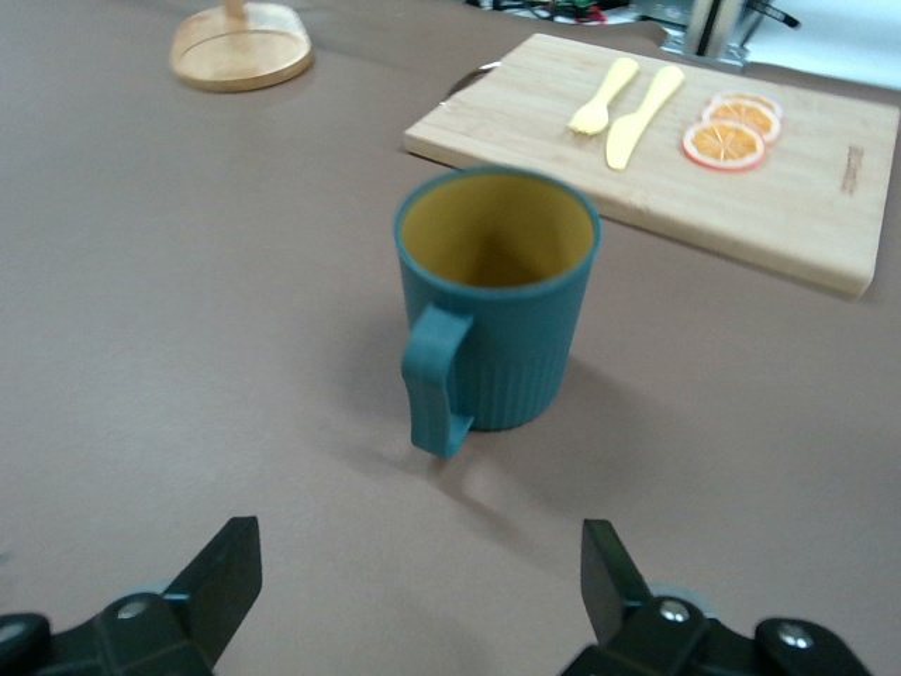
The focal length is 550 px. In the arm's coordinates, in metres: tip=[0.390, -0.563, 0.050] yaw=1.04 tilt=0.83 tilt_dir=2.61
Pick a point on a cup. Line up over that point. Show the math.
Cup: pixel (496, 303)
Where the gripper would land: (431, 614)
Offset right in the image ≈ 0.026 m
Offset up in the image ≈ 0.080 m
Image right, in the arm's axes = (cos(yaw), sin(yaw)) = (cos(1.04), sin(1.04)) = (0.506, 0.862)
Image up, in the arm's axes = (-sin(yaw), cos(yaw)) = (-0.862, 0.506)
Move = offset right × image right + offset up × image up = 0.026 × (0.506, 0.862) + 0.080 × (-0.862, 0.506) = (-0.056, 0.063) m
New position = tip + move = (0.390, -0.563) + (-0.056, 0.063) = (0.334, -0.500) m
Length of the move = √((-0.056)² + 0.063²) = 0.084 m
Lined up to begin with (within 0.02 m)? 0.084 ≥ 0.02, so no
